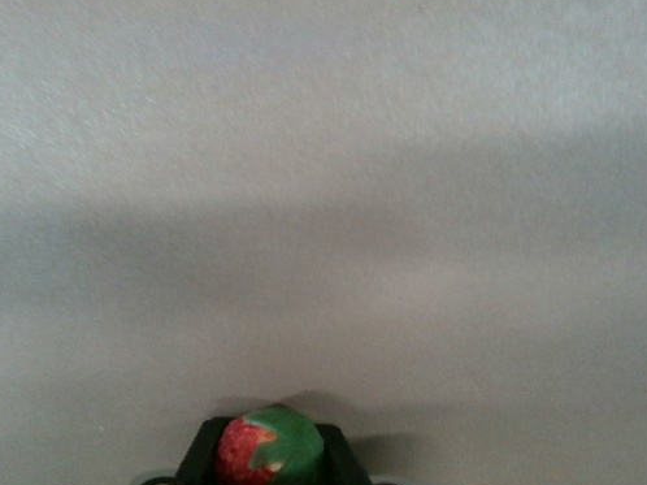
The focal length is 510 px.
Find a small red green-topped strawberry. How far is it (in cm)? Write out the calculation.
Location: (270, 449)
Endpoints: (216, 468), (321, 468)
Span in pixels = 321 - 216 = 105 px
Real span ~ 2.9 cm
Distance = focal length * real span / span in pixels = 510 * 2.9 / 105 = 14.1 cm
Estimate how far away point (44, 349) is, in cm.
15.4
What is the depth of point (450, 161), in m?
0.131
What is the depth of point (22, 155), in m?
0.140
